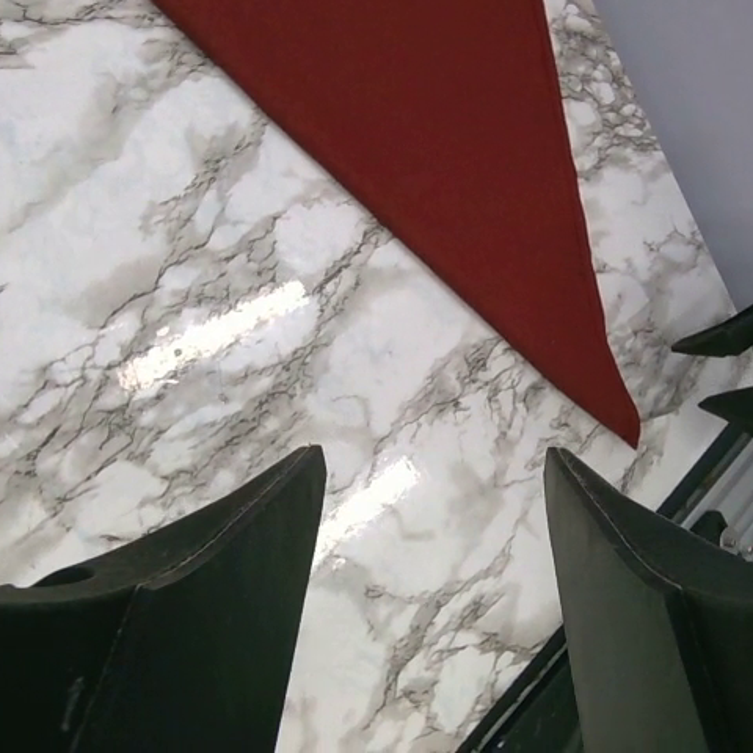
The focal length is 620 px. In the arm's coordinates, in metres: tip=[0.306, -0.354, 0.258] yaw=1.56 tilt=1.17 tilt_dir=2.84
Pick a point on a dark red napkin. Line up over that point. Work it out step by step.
Dark red napkin: at (425, 102)
Going straight down, the gripper lands at: (215, 491)
Offset right in the image: about 0.123 m
Offset up in the image: about 0.285 m
Image right, in the arm's axes = (cos(yaw), sin(yaw)) = (cos(1.56), sin(1.56)) = (0.011, 1.000)
Image up, in the arm's axes = (-sin(yaw), cos(yaw)) = (-1.000, 0.011)
Move = offset right * image right + offset up * image up = 0.123 * (0.011, 1.000) + 0.285 * (-1.000, 0.011) = (-0.284, 0.126) m
Target = tip + move = (0.306, -0.354) + (-0.284, 0.126) = (0.022, -0.228) m
Distance to move = sqrt((-0.284)^2 + 0.126^2) = 0.311 m
Lined up before moving (within 0.02 m)? 0.311 >= 0.02, so no
